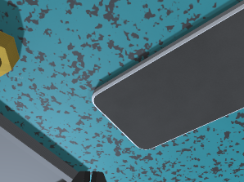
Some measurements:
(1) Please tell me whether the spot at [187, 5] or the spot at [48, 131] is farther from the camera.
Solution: spot at [48, 131]
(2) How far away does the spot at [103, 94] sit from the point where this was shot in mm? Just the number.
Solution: 246
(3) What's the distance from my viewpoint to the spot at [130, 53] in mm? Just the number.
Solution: 229
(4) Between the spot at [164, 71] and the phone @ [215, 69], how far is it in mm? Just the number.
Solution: 36
